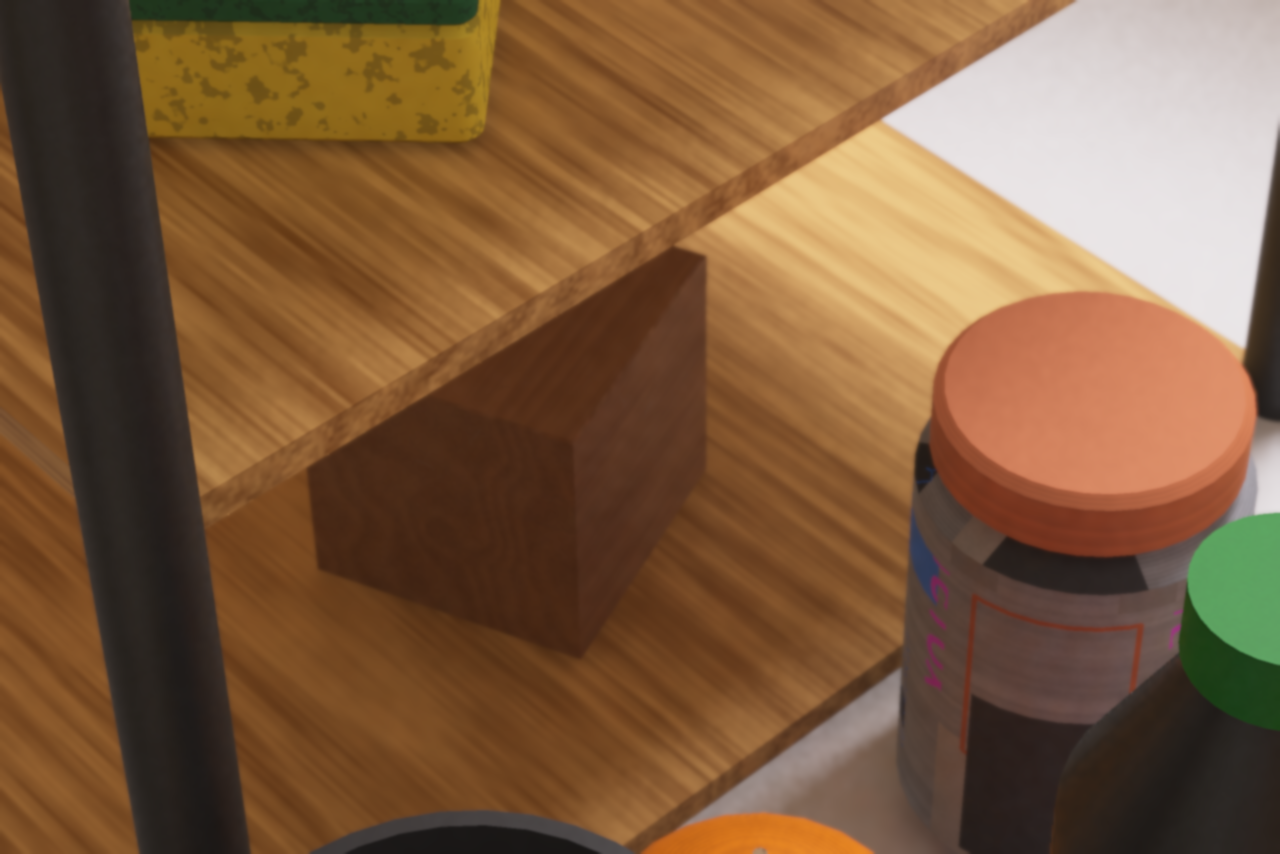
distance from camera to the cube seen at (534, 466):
63.5 centimeters
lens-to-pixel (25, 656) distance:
67.0 centimeters
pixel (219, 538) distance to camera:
69.4 centimeters
